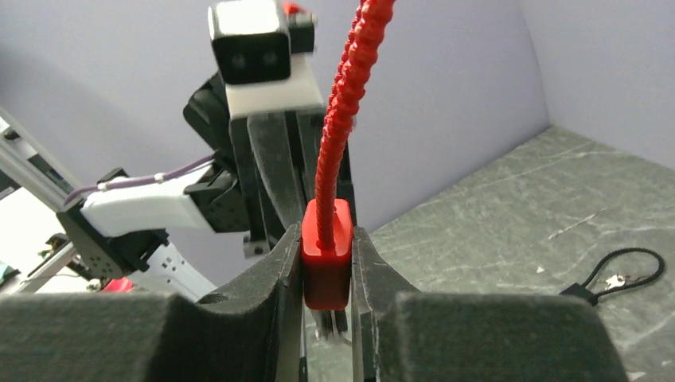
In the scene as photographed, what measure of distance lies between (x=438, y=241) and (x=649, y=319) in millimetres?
349

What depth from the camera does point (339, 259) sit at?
0.356 ft

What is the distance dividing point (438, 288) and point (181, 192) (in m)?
0.465

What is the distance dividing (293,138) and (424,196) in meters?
0.706

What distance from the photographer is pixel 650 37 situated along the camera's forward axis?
477 millimetres

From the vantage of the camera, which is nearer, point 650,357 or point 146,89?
point 650,357

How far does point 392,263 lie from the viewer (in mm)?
733

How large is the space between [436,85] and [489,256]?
380 millimetres

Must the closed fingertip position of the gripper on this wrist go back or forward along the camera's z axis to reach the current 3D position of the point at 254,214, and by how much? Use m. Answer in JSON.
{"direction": "forward", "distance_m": 0.081}

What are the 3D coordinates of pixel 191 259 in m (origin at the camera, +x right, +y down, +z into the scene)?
(-0.375, 0.171, 0.847)

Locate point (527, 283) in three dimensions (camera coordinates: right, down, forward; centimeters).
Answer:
(28.8, 14.8, 53.8)

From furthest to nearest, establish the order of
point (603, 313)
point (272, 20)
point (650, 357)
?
point (603, 313) > point (650, 357) > point (272, 20)

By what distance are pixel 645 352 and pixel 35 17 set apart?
3.491 feet

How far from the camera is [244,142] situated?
0.685ft

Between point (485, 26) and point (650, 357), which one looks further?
point (485, 26)

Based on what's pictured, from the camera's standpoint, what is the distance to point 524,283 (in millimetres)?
541

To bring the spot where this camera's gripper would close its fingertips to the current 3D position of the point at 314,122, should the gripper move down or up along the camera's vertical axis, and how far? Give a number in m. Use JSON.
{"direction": "up", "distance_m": 0.058}

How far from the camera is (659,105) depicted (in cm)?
51.9

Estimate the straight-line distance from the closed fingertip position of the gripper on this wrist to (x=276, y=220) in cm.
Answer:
7.8

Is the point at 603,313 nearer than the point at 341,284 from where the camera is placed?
No

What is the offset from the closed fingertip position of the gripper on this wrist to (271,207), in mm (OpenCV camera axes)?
(-40, -7, 67)

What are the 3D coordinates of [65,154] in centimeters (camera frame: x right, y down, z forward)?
(-58.9, -7.3, 72.4)

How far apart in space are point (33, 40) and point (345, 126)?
33.29 inches

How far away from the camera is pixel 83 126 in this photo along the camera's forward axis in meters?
0.708

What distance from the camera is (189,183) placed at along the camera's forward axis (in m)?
0.353

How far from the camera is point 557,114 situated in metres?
0.770

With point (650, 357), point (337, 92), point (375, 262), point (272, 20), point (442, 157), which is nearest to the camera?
point (337, 92)
